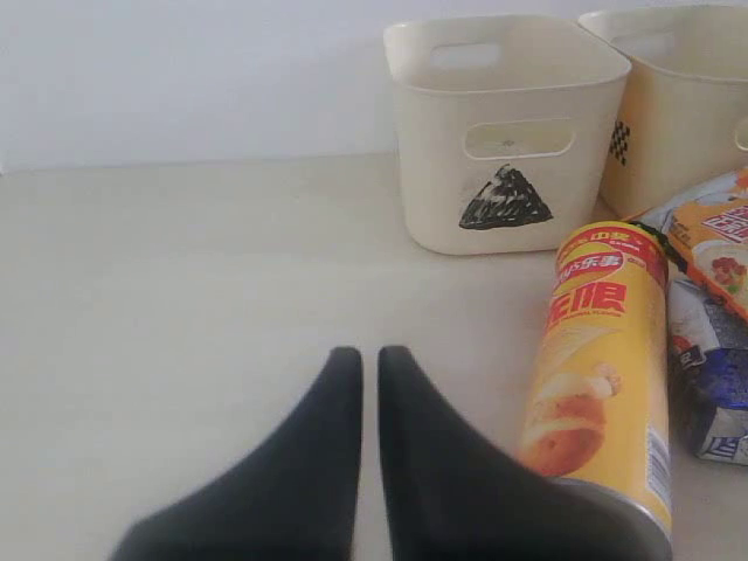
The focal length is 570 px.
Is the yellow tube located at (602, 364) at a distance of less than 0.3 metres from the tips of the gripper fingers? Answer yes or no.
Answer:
yes
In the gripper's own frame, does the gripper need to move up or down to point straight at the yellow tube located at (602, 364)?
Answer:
down
